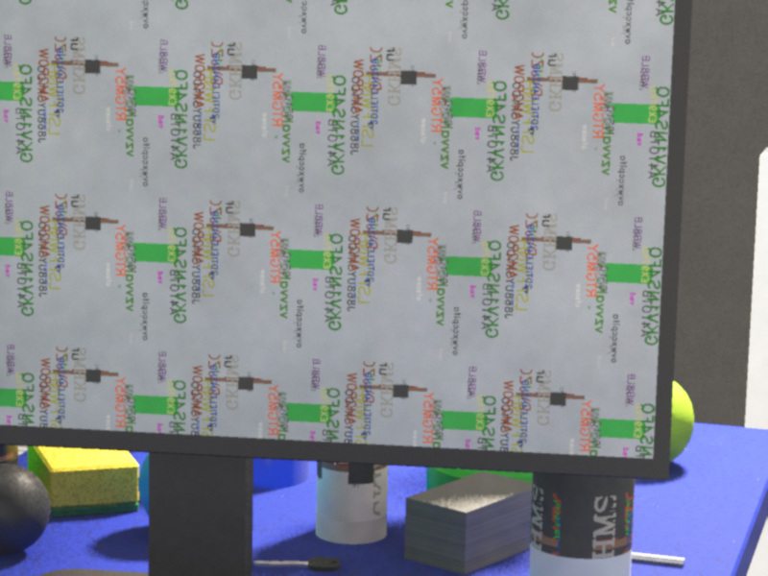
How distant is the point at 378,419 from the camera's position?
122.7cm

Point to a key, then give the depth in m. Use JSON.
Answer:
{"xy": [311, 564], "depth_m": 1.398}

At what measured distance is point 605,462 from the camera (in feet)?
3.994

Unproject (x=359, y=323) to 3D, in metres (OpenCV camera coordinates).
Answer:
(-0.013, 0.019, 1.218)

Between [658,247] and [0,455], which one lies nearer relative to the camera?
[658,247]

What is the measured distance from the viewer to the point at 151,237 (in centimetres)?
122.2

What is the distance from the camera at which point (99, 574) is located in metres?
1.346

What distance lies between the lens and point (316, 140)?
3.941ft

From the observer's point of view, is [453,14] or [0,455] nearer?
[453,14]

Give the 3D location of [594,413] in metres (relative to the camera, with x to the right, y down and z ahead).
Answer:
(0.114, 0.067, 1.212)

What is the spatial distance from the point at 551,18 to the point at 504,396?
204 millimetres

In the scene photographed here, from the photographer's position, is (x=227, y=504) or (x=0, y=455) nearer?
(x=227, y=504)

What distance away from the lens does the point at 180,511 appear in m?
1.260

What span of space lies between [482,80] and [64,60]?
22.5cm

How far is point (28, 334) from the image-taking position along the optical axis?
4.069 ft

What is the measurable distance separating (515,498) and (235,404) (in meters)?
0.262

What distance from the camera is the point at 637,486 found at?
1.596 meters

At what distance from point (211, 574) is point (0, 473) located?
196 millimetres
